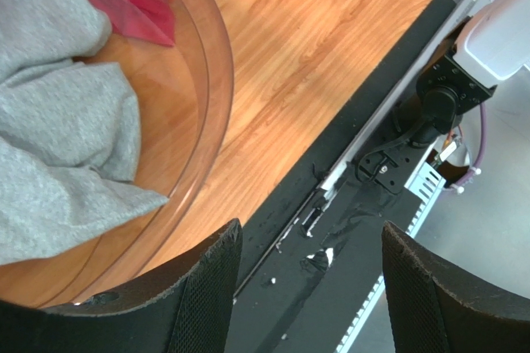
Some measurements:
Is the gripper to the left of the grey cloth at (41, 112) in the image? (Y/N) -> N
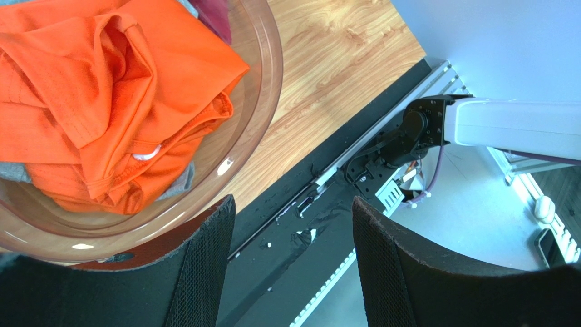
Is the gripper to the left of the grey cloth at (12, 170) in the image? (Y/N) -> N
